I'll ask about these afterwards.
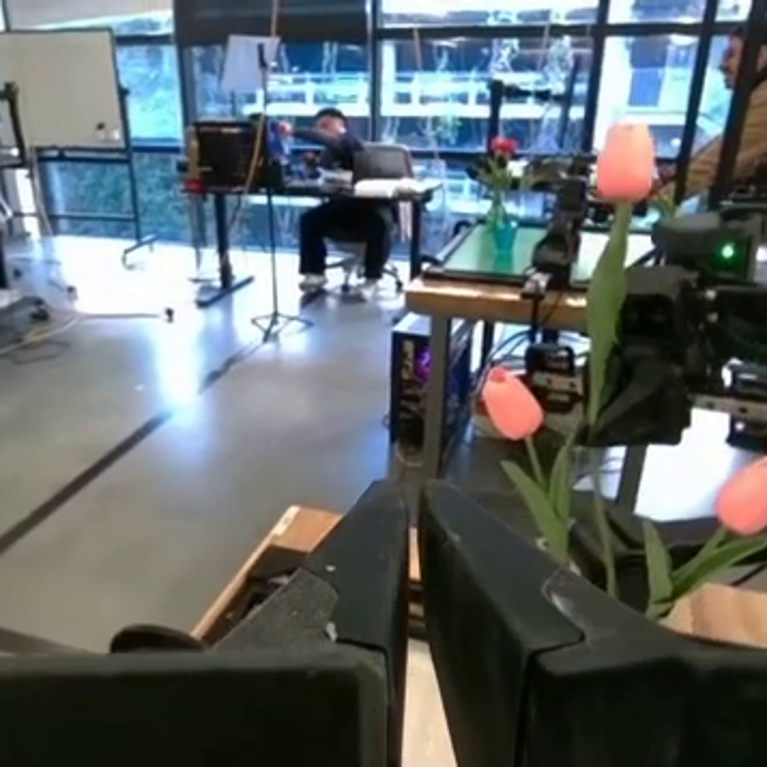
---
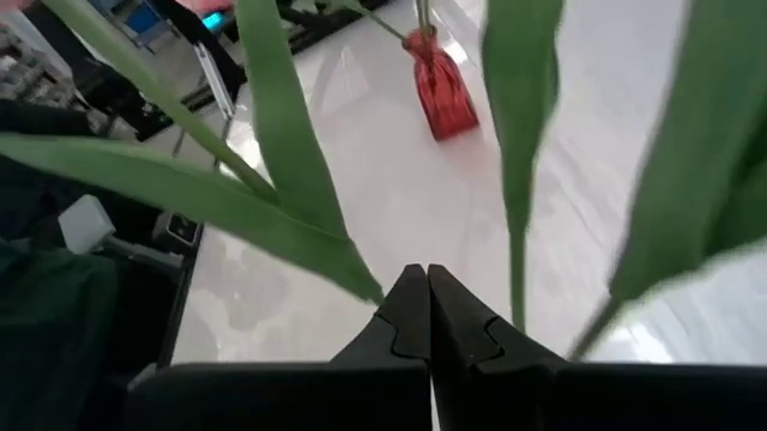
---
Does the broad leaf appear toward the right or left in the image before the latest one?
right
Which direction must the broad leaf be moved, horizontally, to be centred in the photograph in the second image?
right
